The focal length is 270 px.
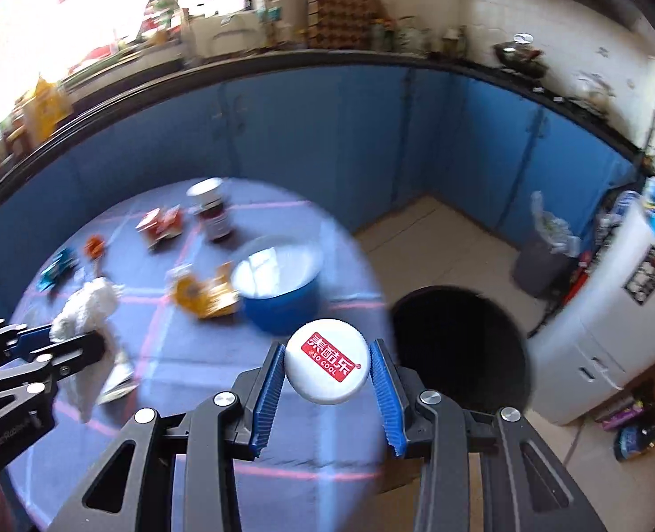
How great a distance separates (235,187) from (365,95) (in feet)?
2.10

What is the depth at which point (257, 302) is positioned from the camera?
19.7 centimetres

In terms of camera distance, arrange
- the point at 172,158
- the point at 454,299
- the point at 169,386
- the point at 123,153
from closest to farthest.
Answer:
the point at 169,386 < the point at 454,299 < the point at 123,153 < the point at 172,158

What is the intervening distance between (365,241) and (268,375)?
1.14 meters

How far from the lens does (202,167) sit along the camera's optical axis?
1.911ft

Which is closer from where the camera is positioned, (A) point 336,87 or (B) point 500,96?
(A) point 336,87

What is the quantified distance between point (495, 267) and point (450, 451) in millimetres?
1302

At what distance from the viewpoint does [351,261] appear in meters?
0.28

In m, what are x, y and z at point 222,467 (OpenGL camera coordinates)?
(-0.024, -0.045, -0.046)

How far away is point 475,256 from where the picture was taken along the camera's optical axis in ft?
3.79

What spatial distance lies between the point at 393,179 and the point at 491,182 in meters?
0.50

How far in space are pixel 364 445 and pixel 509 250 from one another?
138.9 cm

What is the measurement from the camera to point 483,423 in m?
0.06

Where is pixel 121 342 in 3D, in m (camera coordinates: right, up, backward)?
(-0.210, -0.075, -0.213)

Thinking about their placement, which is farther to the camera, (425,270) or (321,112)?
(425,270)

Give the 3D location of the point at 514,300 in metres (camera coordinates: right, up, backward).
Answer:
(0.806, -0.140, -0.976)

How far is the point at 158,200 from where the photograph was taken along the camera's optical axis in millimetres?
385

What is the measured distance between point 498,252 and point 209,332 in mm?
1360

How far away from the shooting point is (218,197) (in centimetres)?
28.1

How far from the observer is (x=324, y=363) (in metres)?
0.11

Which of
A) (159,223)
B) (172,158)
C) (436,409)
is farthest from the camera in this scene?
(172,158)

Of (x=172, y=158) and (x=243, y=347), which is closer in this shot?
(x=243, y=347)

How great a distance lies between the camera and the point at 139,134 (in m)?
0.43
